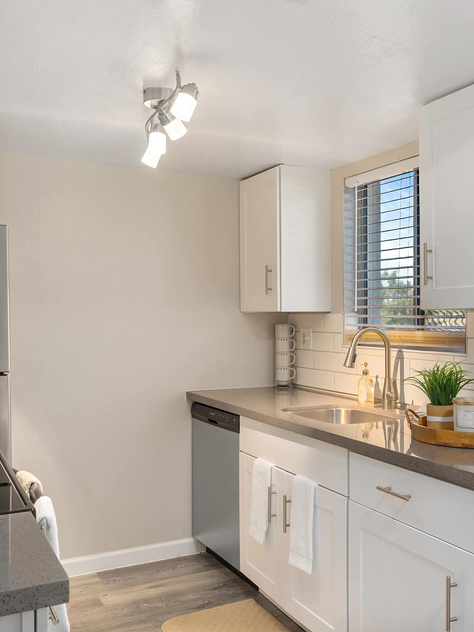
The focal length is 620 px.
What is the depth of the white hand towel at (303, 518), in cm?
247.7
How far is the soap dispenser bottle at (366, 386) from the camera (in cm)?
308.2
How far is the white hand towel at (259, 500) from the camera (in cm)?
279.9
